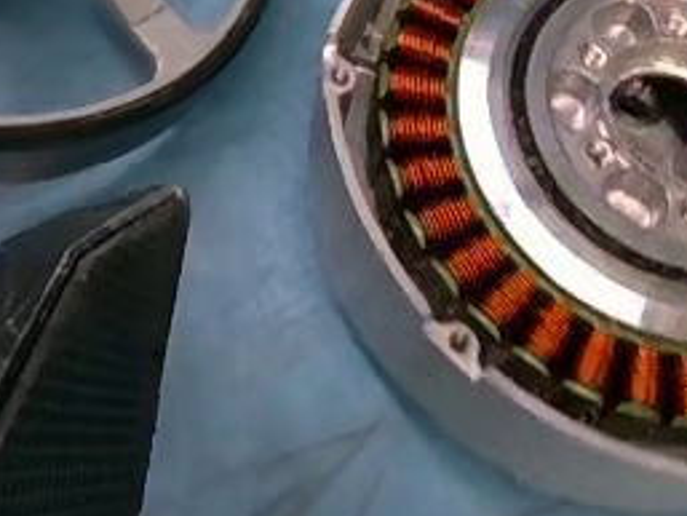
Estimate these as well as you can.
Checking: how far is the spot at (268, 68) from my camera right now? 15.7 centimeters
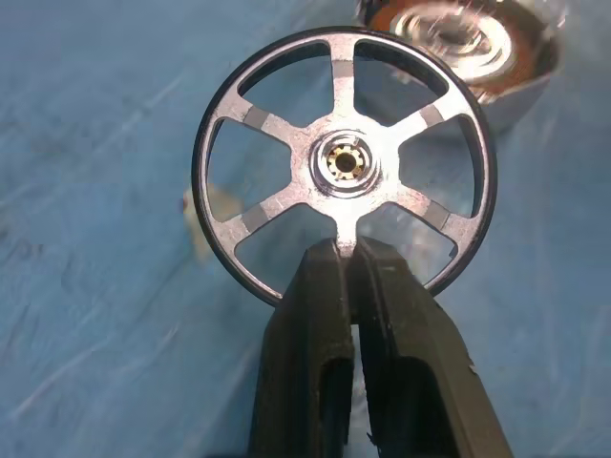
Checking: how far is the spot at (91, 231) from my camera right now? 14.5 centimeters
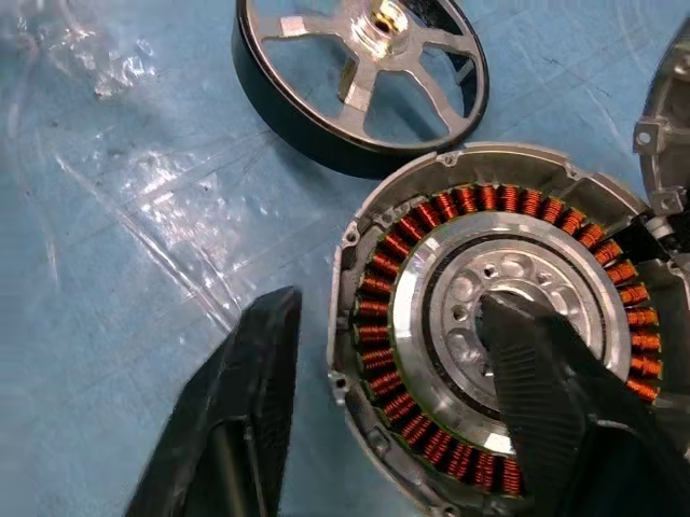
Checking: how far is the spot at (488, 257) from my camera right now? 11.1 centimeters
